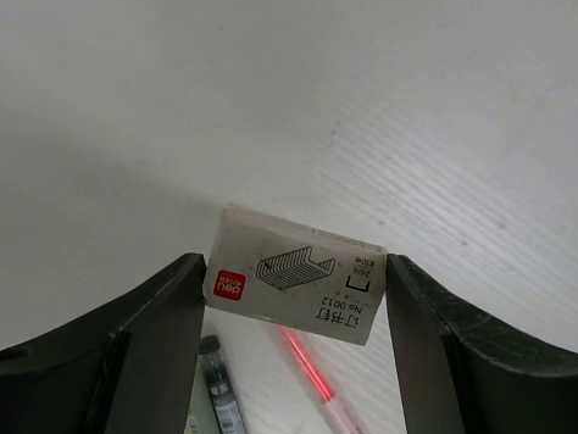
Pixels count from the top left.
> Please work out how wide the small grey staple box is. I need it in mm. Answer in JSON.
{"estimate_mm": 30}
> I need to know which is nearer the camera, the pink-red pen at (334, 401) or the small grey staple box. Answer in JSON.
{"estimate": "small grey staple box"}
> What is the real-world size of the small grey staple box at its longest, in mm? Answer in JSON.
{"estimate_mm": 52}
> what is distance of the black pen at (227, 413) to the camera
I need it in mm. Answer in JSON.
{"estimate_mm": 197}
